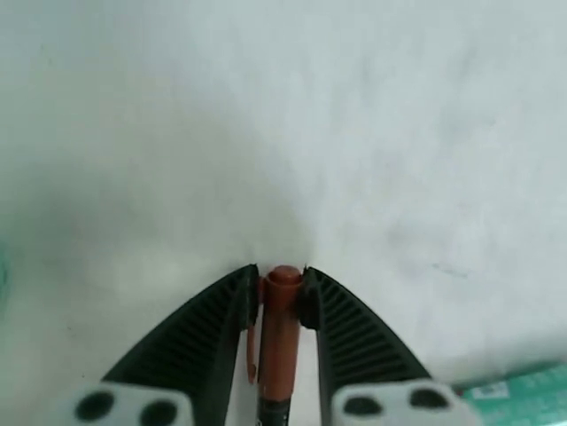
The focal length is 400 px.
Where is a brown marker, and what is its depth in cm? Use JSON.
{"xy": [280, 287], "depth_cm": 12.4}
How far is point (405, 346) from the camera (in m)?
0.095
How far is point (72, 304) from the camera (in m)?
0.155
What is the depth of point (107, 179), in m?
0.143
